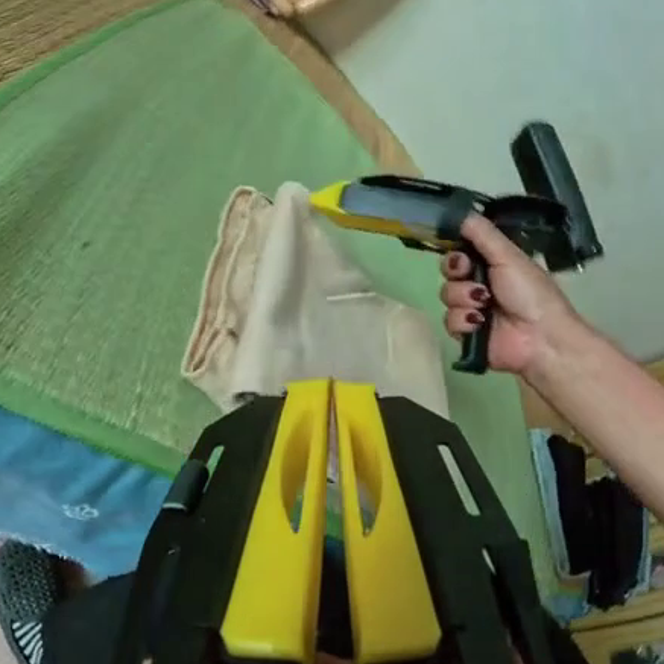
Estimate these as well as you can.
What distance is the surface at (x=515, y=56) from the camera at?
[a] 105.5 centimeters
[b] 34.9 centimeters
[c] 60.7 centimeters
a
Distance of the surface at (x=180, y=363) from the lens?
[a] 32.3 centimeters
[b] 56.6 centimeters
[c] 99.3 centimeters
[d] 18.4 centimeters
a
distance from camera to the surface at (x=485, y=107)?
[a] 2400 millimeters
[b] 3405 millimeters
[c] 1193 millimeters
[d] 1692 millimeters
c
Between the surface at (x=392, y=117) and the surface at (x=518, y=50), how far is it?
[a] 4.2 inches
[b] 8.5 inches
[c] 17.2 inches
c
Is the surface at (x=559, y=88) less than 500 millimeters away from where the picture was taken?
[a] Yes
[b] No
b
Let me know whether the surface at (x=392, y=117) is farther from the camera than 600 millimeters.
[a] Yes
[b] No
a
